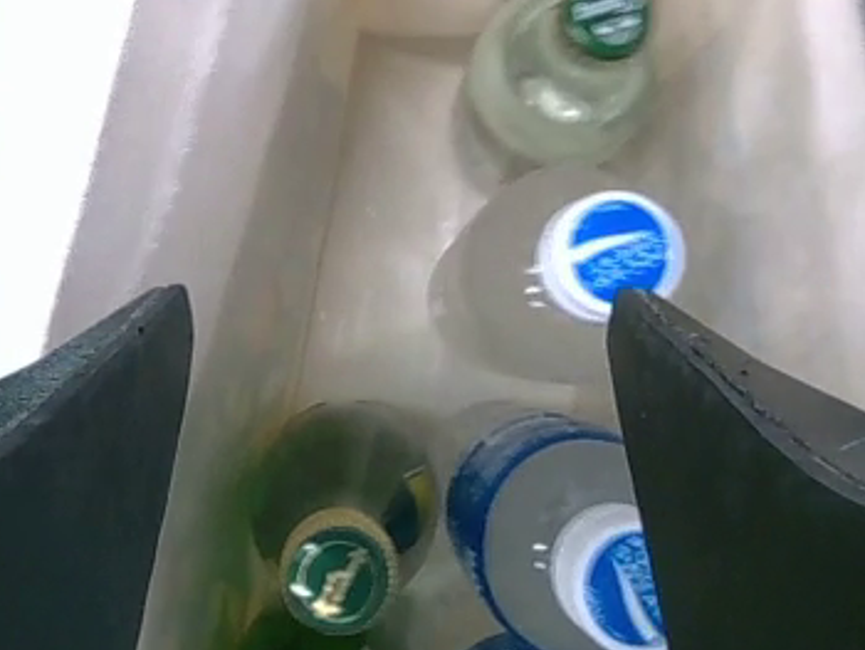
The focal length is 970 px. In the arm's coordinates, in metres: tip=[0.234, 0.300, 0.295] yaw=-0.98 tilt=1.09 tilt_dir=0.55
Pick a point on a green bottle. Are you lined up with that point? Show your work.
Green bottle: pixel (359, 530)
Spot straight below the gripper: (360, 362)
Offset right in the picture: about -0.004 m
Offset up in the picture: about -0.045 m
Picture right, in the arm's axes = (cos(yaw), sin(yaw)) = (cos(-0.98), sin(-0.98)) = (0.557, -0.830)
Picture up, in the arm's axes = (-sin(yaw), cos(yaw)) = (0.830, 0.557)
Move = offset right * picture right + offset up * picture up = -0.004 * (0.557, -0.830) + (-0.045) * (0.830, 0.557) = (-0.040, -0.022) m
New position = tip + move = (0.234, 0.300) + (-0.040, -0.022) = (0.194, 0.278) m
Length of the move = sqrt((-0.040)^2 + (-0.022)^2) = 0.046 m
Lined up (within 0.02 m)? 0.046 >= 0.02, so no
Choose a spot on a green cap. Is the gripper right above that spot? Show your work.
Green cap: pixel (606, 6)
Spot straight below the gripper: (360, 362)
Offset right in the picture: about 0.066 m
Offset up in the picture: about 0.094 m
Picture right, in the arm's axes = (cos(yaw), sin(yaw)) = (cos(-0.98), sin(-0.98)) = (0.557, -0.830)
Picture up, in the arm's axes = (-sin(yaw), cos(yaw)) = (0.830, 0.557)
Move = offset right * picture right + offset up * picture up = 0.066 * (0.557, -0.830) + 0.094 * (0.830, 0.557) = (0.115, -0.002) m
New position = tip + move = (0.234, 0.300) + (0.115, -0.002) = (0.349, 0.298) m
Length of the move = sqrt(0.115^2 + (-0.002)^2) = 0.115 m
Lined up (within 0.02 m)? 0.115 >= 0.02, so no
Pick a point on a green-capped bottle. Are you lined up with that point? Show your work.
Green-capped bottle: pixel (557, 72)
Spot straight below the gripper: (360, 362)
Offset right in the picture: about 0.056 m
Offset up in the picture: about 0.082 m
Picture right, in the arm's axes = (cos(yaw), sin(yaw)) = (cos(-0.98), sin(-0.98)) = (0.557, -0.830)
Picture up, in the arm's axes = (-sin(yaw), cos(yaw)) = (0.830, 0.557)
Move = offset right * picture right + offset up * picture up = 0.056 * (0.557, -0.830) + 0.082 * (0.830, 0.557) = (0.099, -0.001) m
New position = tip + move = (0.234, 0.300) + (0.099, -0.001) = (0.333, 0.299) m
Length of the move = sqrt(0.099^2 + (-0.001)^2) = 0.099 m
Lined up (within 0.02 m)? 0.099 >= 0.02, so no
